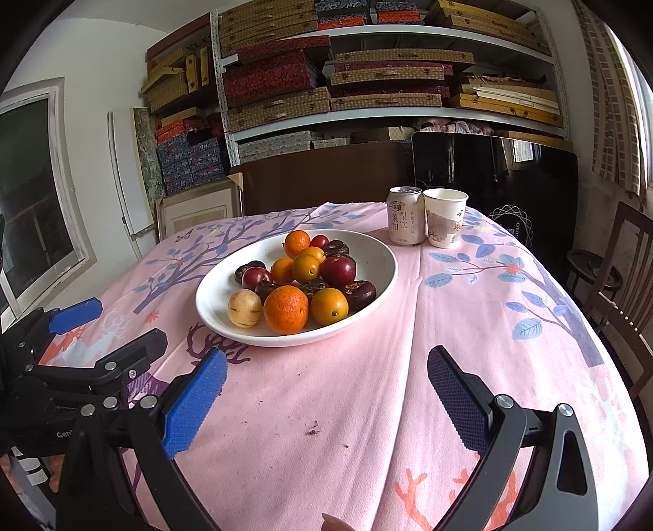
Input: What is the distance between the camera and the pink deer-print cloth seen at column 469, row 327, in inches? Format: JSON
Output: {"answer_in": 8.7}
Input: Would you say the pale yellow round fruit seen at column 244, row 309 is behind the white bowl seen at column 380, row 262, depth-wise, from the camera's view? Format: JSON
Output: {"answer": false}
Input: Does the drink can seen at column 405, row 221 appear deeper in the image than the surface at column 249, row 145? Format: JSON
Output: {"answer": false}
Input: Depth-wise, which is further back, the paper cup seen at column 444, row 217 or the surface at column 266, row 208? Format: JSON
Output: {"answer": "surface at column 266, row 208"}
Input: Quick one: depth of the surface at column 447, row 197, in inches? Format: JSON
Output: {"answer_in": 14.6}
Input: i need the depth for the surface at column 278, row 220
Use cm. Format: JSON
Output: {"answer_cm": 59.1}
